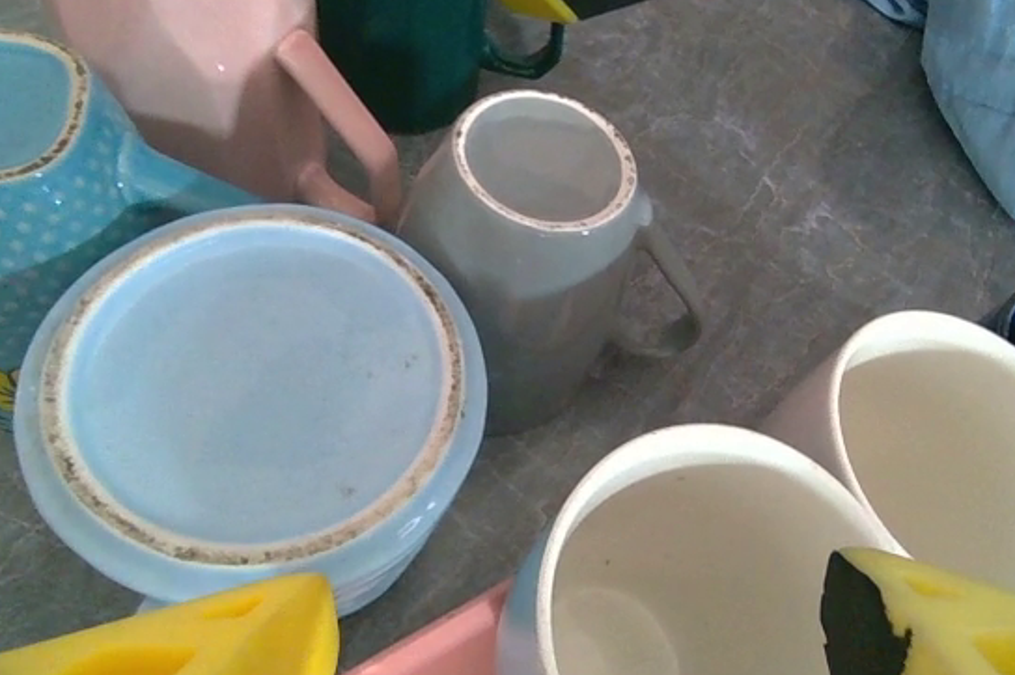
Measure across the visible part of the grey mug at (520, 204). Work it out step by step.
Physical size ≈ 9.1 cm
Opposite edges: (476, 105), (592, 364)
Size in pixels = sqrt((592 - 476)^2 + (364 - 105)^2) = 284 px
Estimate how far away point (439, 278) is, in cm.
19.5
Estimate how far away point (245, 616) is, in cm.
7.7
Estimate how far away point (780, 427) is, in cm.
20.0
